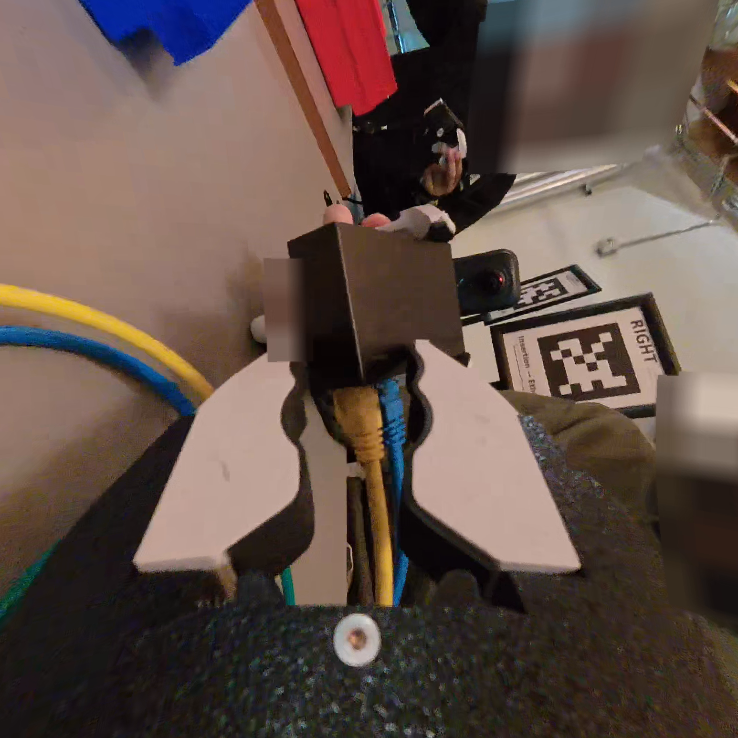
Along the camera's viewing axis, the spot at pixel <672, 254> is 118.7 in out.
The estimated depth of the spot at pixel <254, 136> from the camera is 13.4 in.
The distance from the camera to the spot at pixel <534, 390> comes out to 31.4 in.
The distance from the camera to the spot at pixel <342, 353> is 4.9 in.
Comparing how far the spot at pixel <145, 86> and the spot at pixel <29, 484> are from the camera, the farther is the spot at pixel <145, 86>.
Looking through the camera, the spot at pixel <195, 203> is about 9.3 in away.
